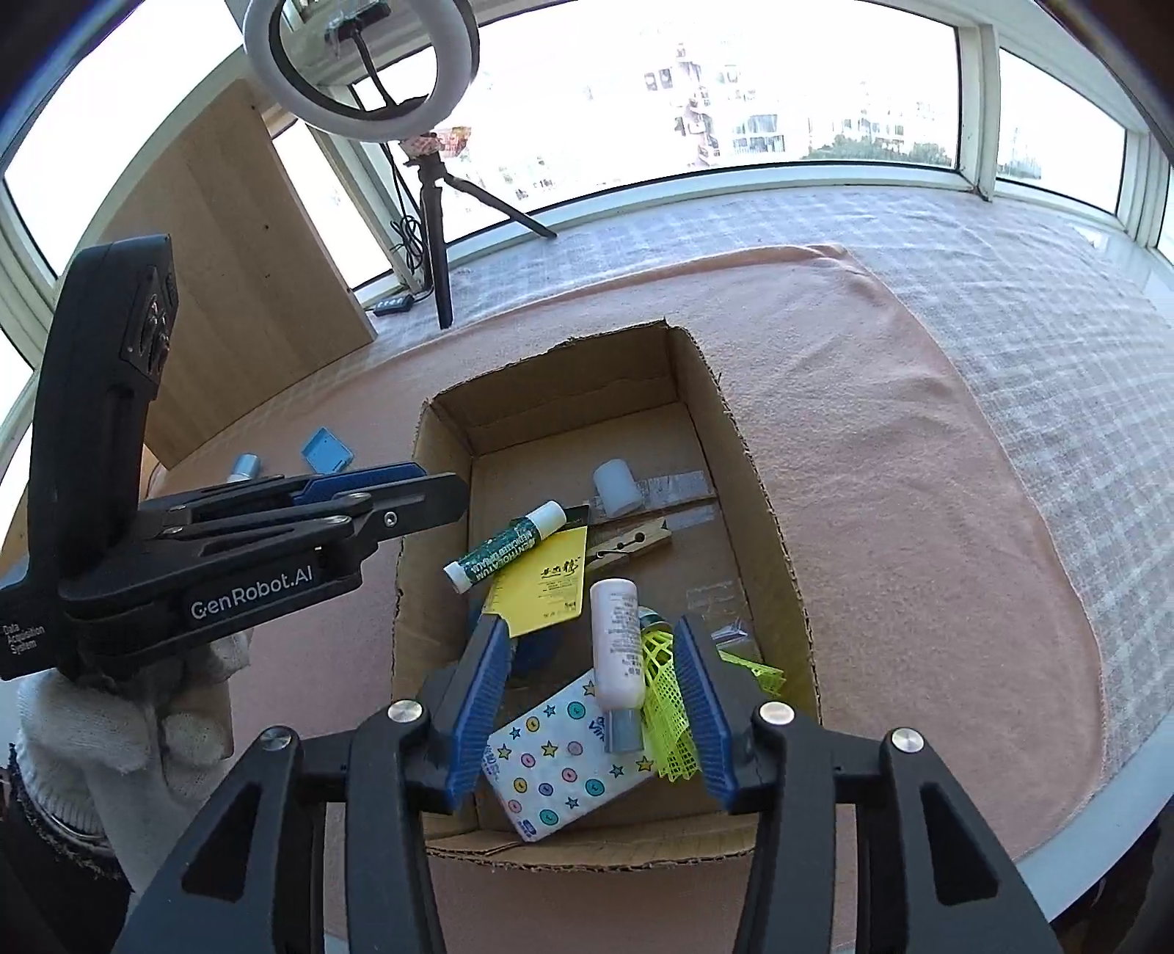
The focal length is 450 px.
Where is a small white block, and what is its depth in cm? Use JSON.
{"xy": [617, 489], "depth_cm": 25.1}
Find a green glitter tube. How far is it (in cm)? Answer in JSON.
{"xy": [507, 547], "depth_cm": 23.2}
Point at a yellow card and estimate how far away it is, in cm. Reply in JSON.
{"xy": [547, 588], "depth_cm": 21.4}
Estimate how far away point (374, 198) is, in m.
0.403
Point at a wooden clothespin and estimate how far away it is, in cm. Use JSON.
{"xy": [632, 547], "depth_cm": 23.6}
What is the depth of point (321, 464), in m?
0.373
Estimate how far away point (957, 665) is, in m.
0.164
